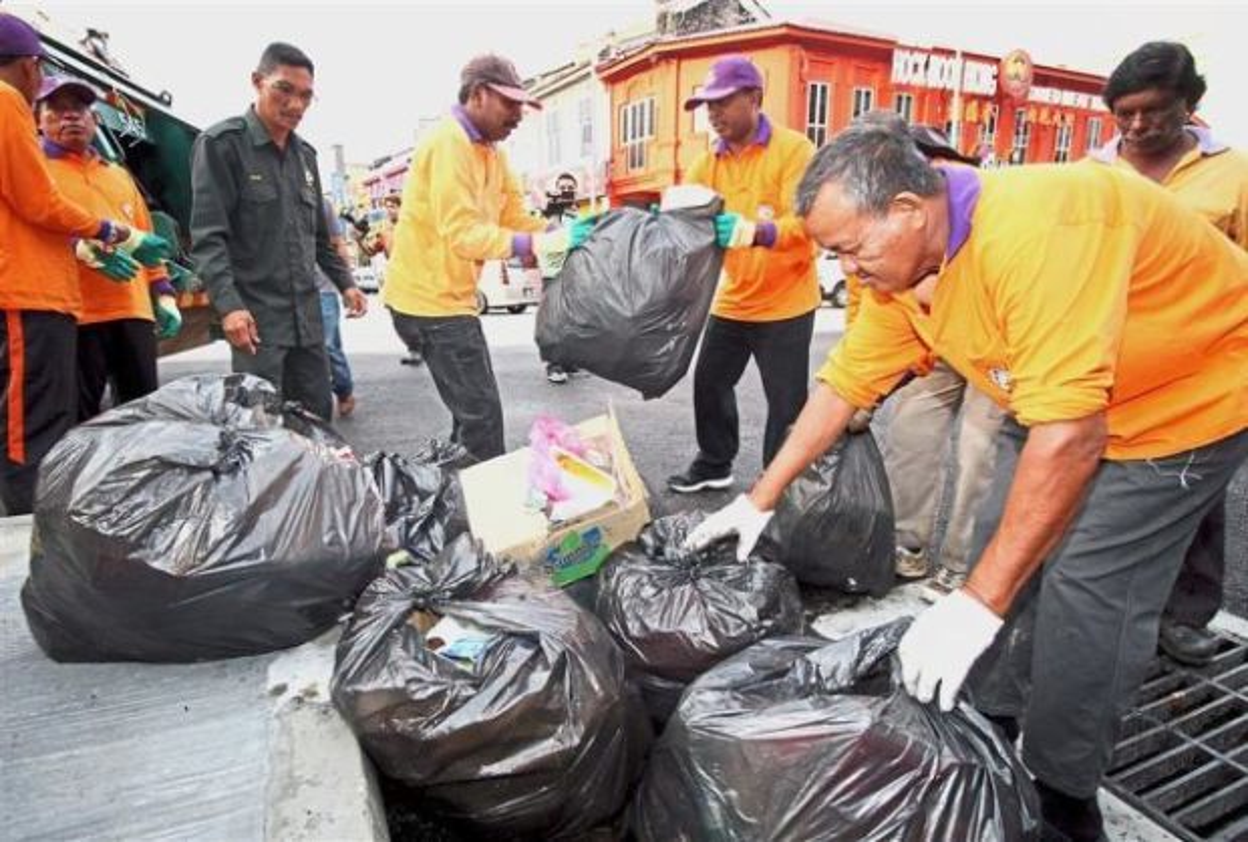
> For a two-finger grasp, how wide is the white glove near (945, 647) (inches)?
4.6
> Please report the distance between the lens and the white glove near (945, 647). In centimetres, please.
146.5
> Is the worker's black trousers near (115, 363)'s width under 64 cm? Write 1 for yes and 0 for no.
1
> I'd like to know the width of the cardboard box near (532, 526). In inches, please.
15.8
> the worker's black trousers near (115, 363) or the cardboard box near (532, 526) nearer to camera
cardboard box
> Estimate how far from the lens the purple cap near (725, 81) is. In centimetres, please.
278.6
